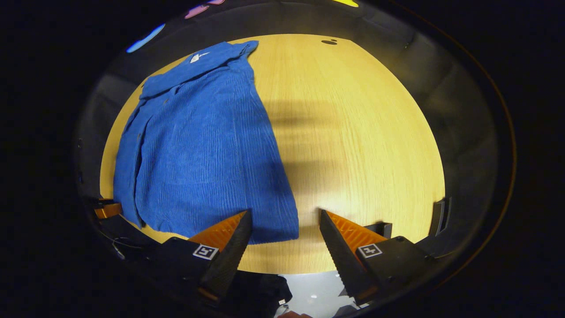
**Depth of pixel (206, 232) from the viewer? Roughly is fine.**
~4 in

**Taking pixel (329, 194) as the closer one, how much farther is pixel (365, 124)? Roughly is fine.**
~1 in

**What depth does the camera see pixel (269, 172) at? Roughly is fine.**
~6 in

